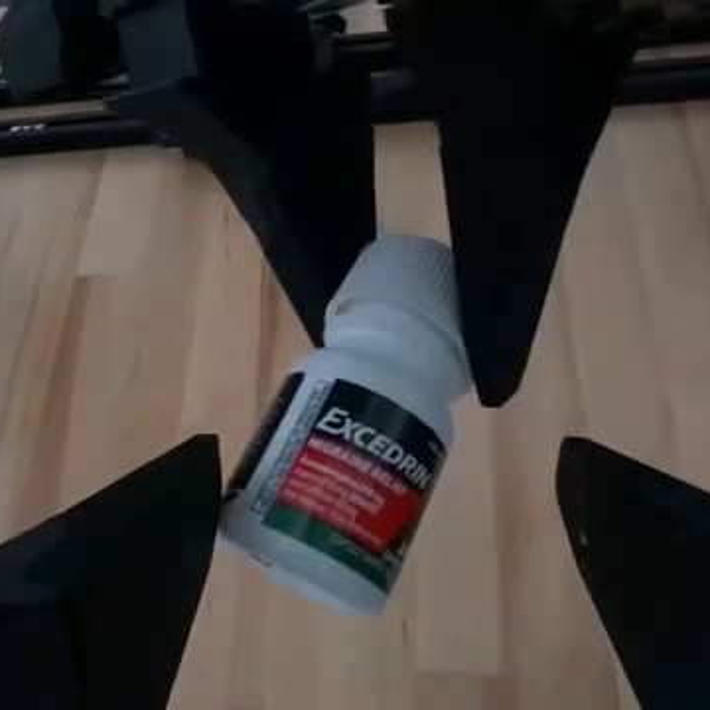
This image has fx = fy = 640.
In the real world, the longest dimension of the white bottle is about 7.4 centimetres.
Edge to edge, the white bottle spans 3.2 centimetres.
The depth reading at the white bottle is 10.8 centimetres.
